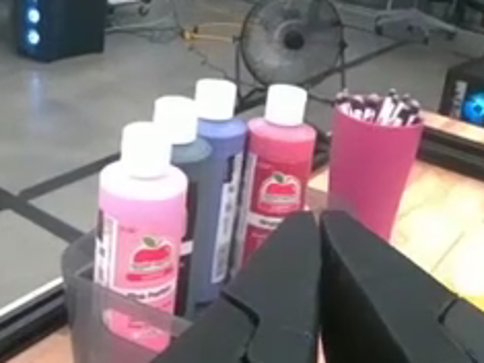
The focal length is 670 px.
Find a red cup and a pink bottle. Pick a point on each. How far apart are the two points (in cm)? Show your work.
Red cup: at (375, 149), depth ≈ 54.5 cm
Pink bottle: at (279, 147), depth ≈ 45.5 cm
Gap in the image plane ≈ 8.1 cm
Depth gap = 54.5 - 45.5 = 9.0 cm
Straight-line distance = sqrt(gap in the image plane^2 + depth gap^2) = sqrt(8.1^2 + 9.0^2) = 12.1 cm
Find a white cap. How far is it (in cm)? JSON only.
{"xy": [211, 95], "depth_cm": 44.1}
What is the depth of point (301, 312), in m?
0.070
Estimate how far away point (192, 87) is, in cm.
354.3
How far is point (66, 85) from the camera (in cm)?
334.4
